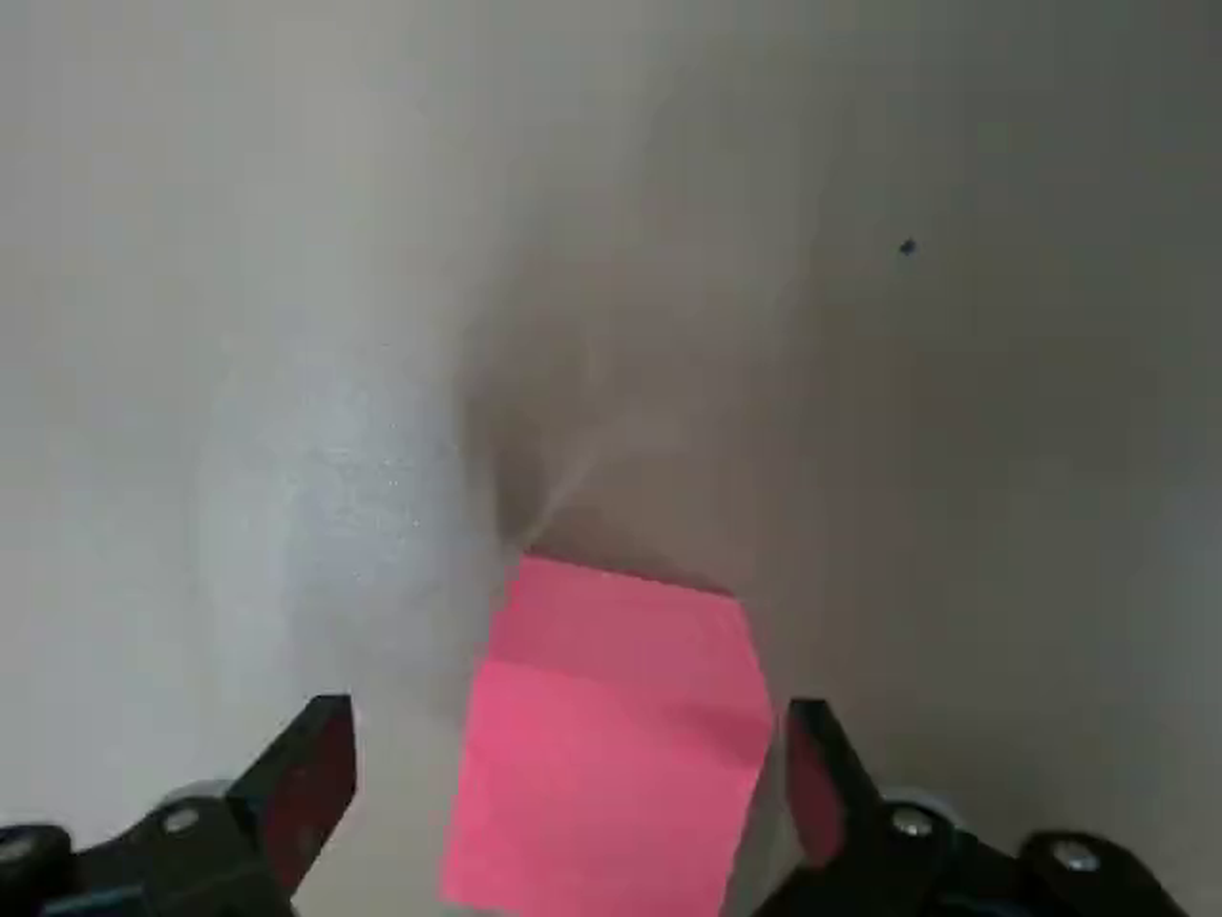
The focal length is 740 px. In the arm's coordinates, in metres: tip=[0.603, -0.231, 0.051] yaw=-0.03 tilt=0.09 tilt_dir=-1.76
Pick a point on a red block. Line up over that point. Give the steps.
Red block: at (613, 736)
Where the gripper would land: (575, 709)
Error right in the image ≈ 0.008 m
Error up in the image ≈ 0.004 m
Image right, in the arm's axes = (cos(yaw), sin(yaw)) = (cos(-0.03), sin(-0.03)) = (1.000, -0.030)
Image up, in the arm's axes = (-sin(yaw), cos(yaw)) = (0.030, 1.000)
Move = error right × image right + error up × image up = 0.008 × (1.000, -0.030) + 0.004 × (0.030, 1.000) = (0.008, 0.004) m
Target = tip + move = (0.603, -0.231) + (0.008, 0.004) = (0.611, -0.227) m
Distance to move = √(0.008² + 0.004²) = 0.009 m
Lined up before moving (within 0.02 m)? 0.009 < 0.02, so yes
